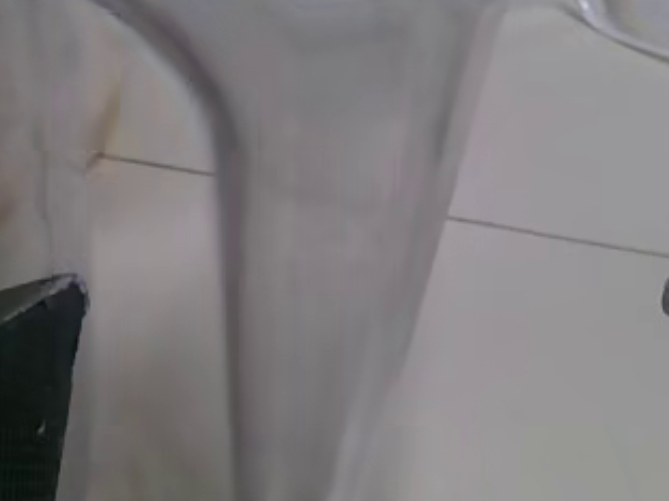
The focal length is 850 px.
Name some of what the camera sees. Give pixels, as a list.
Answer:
- clear handle (321,233)

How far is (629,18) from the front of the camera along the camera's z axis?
41.9cm

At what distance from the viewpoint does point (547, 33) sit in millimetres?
409

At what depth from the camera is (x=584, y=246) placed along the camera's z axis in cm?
29.4

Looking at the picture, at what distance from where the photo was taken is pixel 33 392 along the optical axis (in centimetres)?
8.1

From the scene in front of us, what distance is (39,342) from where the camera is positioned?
8.4 cm
